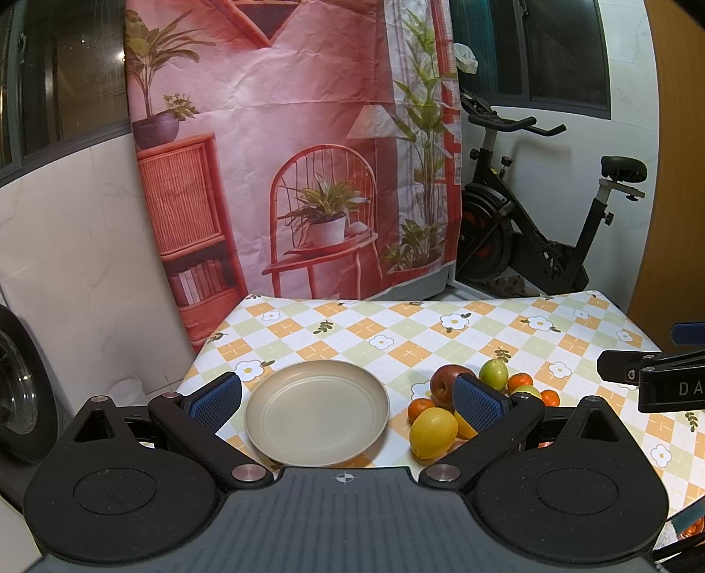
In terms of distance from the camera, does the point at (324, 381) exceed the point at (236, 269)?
no

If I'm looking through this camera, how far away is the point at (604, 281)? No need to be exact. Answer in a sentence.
That's 1.26 m.

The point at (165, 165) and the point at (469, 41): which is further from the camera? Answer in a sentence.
The point at (469, 41) is farther.

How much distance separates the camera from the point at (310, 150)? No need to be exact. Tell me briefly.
0.93 m, roughly.

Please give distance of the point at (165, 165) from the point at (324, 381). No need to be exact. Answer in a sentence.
My estimate is 0.66 m.

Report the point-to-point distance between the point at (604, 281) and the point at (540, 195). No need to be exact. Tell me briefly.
Just about 0.54 m.

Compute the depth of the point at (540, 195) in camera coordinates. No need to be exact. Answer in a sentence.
The depth is 1.41 m.

